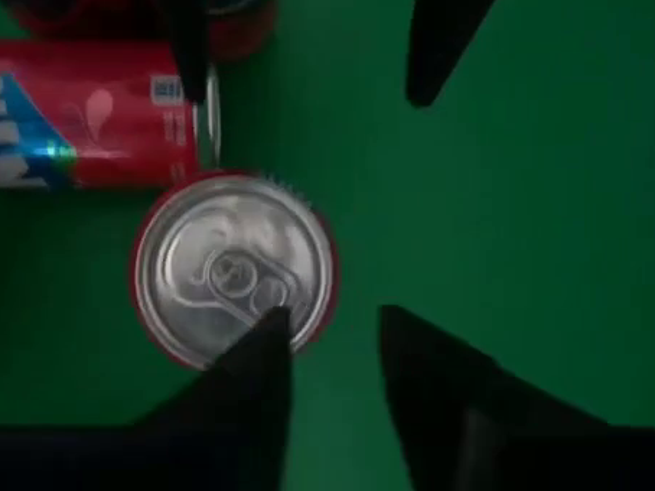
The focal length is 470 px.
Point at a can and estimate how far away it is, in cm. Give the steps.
Location: (39, 114)
Endpoints: (59, 42), (59, 188)
Apparent span = 188 - 42 = 146 px
Actual span ≈ 6.0 cm
Depth = focal length * actual span / apparent span = 470 * 6.0 / 146 = 19.3 cm
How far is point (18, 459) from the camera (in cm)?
3.5
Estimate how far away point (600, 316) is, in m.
0.264
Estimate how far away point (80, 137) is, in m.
0.190
